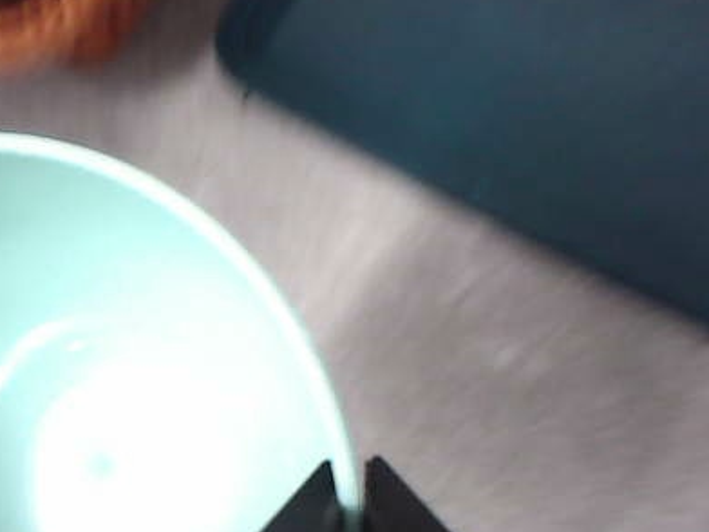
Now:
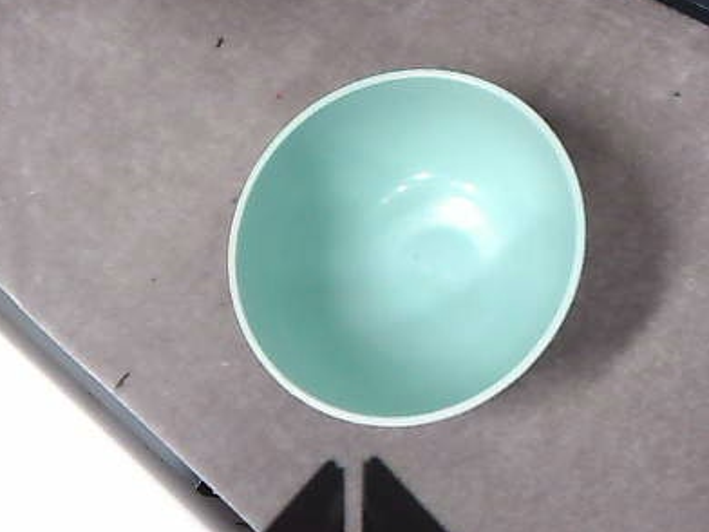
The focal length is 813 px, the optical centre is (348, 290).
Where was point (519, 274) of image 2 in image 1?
hidden
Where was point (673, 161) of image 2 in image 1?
[467, 369]
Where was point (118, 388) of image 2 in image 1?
out of view
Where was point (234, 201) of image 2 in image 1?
out of view
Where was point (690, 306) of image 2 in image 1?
out of view
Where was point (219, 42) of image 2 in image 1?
out of view
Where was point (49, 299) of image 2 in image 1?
out of view
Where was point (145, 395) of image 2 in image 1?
out of view
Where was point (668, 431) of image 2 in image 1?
out of view
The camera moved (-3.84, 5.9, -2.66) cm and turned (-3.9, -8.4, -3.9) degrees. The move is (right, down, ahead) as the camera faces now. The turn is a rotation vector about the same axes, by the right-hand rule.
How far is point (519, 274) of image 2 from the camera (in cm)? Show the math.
Same point in image 1: hidden, so can't triangulate
Depth by eye: about 30.6 cm
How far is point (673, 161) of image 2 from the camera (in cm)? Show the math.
Same point in image 1: (467, 369)
Lens distortion: small
Corrected for the turn = (467, 369) rotated by (3.9, 8.4, 3.9) degrees = (587, 327)
Parallax in y = 327 - 161 = 166 px
Pixels from centre = 327 - 290 = 37 px
Depth = (focal length * move down - pixels from centre * move ahead) / parallax = (813 * 5.9 - 37 * (-2.66)) / 166 = (4796.7 - (-98.42)) / 166 = 4895.12 / 166 = 29.5 cm
